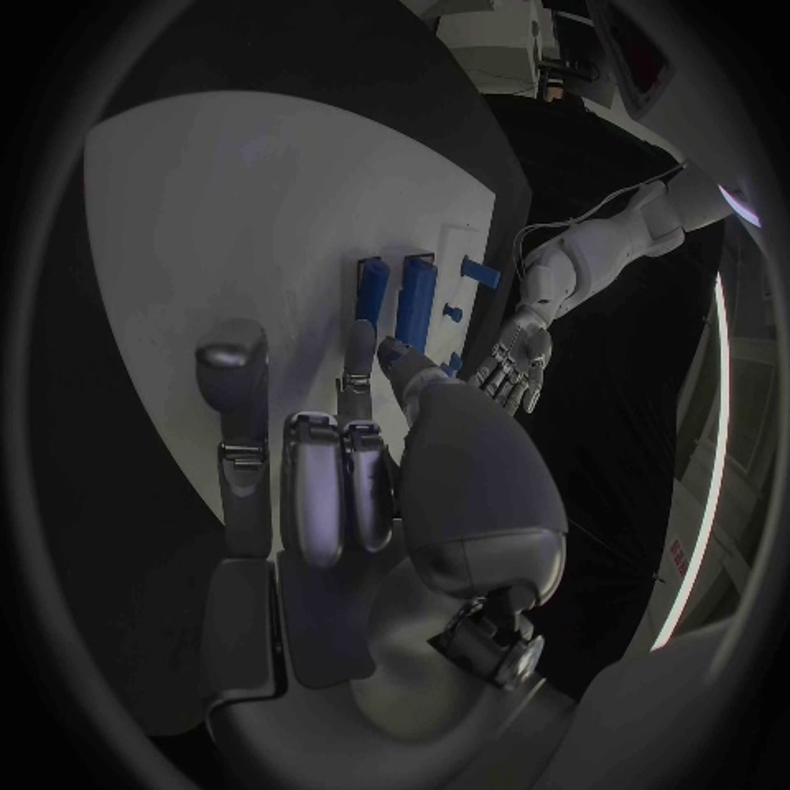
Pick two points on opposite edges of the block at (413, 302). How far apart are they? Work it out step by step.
Actual span: about 2.4 cm
Edges: (399, 300), (432, 305)
Span in pixels = sqrt((432 - 399)^2 + (305 - 300)^2) = 33 px
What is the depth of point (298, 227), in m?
0.092
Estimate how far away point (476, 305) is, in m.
0.364
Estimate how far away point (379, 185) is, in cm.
11.5
